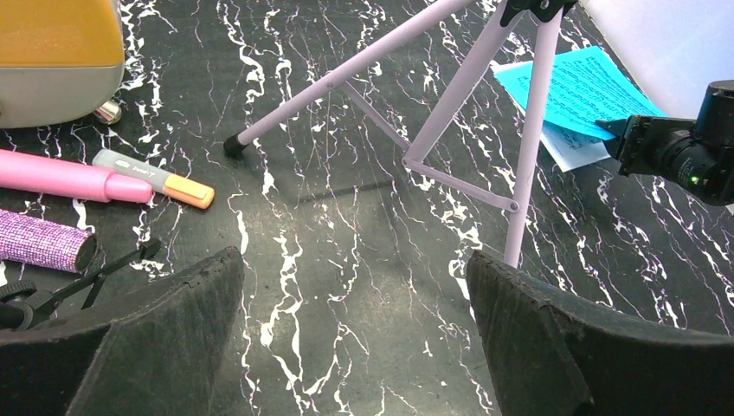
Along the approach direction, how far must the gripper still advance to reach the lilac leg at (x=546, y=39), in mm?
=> 161 millimetres
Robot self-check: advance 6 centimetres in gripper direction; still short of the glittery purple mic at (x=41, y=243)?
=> Yes
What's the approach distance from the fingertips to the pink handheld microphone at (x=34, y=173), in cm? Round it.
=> 15 centimetres
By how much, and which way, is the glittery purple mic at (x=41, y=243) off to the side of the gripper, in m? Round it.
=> Left: 0.26 metres
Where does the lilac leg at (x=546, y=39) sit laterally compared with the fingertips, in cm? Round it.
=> Right: 12 centimetres
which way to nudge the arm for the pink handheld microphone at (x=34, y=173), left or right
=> Left
